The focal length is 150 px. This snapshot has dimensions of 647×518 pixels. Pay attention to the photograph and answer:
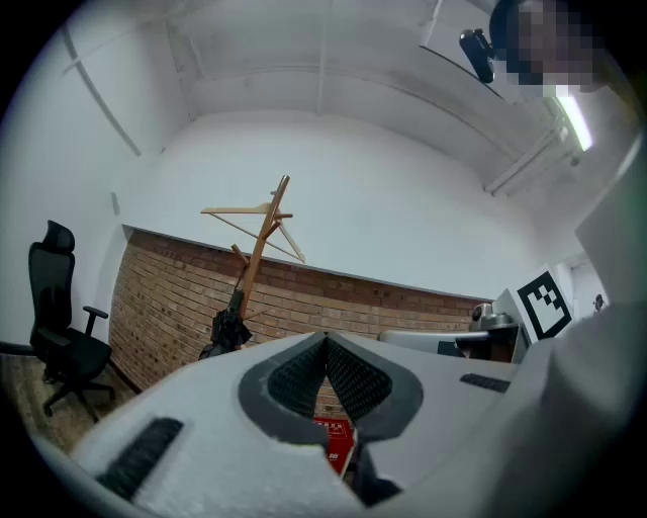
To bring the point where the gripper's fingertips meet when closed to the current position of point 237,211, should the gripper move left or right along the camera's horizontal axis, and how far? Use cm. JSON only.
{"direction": "left", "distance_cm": 31.7}

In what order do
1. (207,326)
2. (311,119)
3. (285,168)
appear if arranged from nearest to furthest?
(207,326) < (285,168) < (311,119)

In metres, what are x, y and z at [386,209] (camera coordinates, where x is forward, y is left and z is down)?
(0.943, -0.412, -0.320)

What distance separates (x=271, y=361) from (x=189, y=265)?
1227mm

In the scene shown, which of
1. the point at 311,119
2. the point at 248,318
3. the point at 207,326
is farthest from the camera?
the point at 311,119

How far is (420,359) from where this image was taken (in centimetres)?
6.6

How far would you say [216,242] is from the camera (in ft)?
2.623

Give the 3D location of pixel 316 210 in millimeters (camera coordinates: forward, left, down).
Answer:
(900, 45, -287)

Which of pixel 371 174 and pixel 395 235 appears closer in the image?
pixel 395 235

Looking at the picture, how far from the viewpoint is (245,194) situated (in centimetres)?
90.1

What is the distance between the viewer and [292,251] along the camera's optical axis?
63.5 centimetres

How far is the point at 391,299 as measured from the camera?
0.925 metres

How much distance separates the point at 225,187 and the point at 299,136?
0.778 metres

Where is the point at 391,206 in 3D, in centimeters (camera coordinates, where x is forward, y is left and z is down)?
(95.4, -45.6, -34.7)

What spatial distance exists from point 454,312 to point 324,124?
200.3 cm

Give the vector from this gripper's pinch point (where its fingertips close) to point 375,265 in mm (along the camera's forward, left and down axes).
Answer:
(724, -281, -11)

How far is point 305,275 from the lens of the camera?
92.9cm

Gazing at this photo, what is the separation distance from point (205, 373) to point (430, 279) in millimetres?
1069

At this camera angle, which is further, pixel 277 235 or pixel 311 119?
pixel 311 119

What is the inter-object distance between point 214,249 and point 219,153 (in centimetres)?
86.9

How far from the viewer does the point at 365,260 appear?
0.837m

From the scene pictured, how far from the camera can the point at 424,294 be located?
95.1 centimetres

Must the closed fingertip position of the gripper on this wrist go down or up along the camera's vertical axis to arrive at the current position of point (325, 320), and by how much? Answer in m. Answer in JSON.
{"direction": "down", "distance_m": 0.313}

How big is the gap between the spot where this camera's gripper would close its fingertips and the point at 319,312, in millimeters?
808

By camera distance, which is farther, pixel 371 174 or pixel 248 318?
pixel 371 174

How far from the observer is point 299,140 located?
3.610 feet

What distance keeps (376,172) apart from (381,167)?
9.1 cm
